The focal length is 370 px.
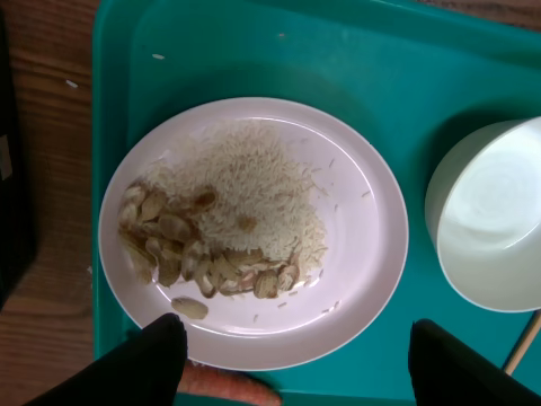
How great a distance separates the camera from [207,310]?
0.260m

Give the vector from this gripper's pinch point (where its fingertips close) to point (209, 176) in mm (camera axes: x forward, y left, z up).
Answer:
(125, 42, 50)

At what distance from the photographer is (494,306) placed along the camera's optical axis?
220 millimetres

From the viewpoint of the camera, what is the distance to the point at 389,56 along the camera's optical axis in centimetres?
20.3

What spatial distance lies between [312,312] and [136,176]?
0.150 m

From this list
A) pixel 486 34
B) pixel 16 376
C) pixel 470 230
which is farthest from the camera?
pixel 16 376

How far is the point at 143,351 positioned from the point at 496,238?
248 mm

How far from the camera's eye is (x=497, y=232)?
0.240 metres

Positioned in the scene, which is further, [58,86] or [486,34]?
[58,86]

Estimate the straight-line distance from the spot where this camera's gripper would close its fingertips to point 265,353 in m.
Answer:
0.185

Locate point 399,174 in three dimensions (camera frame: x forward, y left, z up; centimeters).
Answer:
(23.0, -8.3, 1.8)

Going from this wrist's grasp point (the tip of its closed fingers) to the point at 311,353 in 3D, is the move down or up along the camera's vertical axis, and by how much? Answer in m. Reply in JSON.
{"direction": "down", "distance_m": 0.073}

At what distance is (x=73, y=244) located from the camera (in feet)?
0.809

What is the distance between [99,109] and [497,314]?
0.308 m

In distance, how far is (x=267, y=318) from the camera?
0.264 meters

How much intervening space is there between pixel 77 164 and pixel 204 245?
0.296ft

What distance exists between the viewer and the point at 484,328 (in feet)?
0.906

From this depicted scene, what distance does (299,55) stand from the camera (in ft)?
0.668

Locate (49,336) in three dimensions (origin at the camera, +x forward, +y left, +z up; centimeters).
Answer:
(27.4, 15.8, -9.6)

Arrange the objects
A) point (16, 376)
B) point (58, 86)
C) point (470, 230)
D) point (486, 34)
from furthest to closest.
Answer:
point (16, 376)
point (470, 230)
point (58, 86)
point (486, 34)

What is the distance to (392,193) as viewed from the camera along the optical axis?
8.46 inches

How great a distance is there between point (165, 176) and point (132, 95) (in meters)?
0.048

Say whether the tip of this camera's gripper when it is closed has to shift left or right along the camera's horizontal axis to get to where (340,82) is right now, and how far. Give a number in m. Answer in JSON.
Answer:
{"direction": "right", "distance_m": 0.034}

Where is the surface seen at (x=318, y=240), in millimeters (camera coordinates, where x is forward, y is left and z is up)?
(238, -32, -25)

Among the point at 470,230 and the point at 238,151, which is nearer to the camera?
the point at 238,151

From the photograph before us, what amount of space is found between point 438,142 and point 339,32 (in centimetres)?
9.1

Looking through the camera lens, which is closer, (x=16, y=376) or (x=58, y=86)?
(x=58, y=86)
